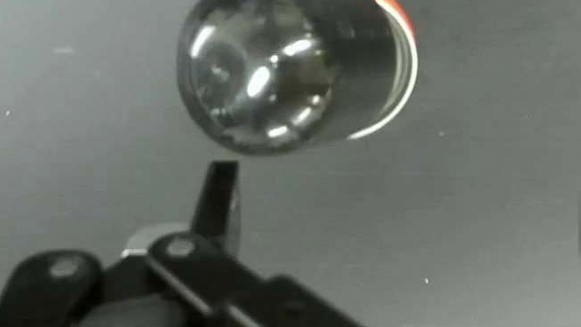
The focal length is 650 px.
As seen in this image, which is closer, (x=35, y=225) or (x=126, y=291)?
(x=126, y=291)

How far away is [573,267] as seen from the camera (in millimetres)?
415

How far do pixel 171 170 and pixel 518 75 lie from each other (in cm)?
20.6

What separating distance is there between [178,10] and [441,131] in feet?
0.533

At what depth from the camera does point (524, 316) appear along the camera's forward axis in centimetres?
43.1

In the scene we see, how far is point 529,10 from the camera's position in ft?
1.118

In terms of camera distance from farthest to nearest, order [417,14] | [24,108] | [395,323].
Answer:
[395,323] → [24,108] → [417,14]

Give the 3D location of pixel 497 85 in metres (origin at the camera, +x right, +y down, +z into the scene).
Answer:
(0.116, -0.044, 0.361)

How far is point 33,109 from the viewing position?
370mm

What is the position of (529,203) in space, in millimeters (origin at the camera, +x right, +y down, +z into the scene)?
(144, 24, 395)

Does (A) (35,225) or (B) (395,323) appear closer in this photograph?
(A) (35,225)

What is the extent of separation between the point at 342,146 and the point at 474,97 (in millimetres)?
79

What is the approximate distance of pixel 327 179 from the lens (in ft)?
1.272

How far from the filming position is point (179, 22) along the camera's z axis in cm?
34.6

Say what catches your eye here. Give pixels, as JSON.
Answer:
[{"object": "lid", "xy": [292, 68]}]

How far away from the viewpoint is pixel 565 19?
34.3 centimetres

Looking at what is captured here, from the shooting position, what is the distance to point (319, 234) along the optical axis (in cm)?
40.5

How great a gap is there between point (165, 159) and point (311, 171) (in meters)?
0.086
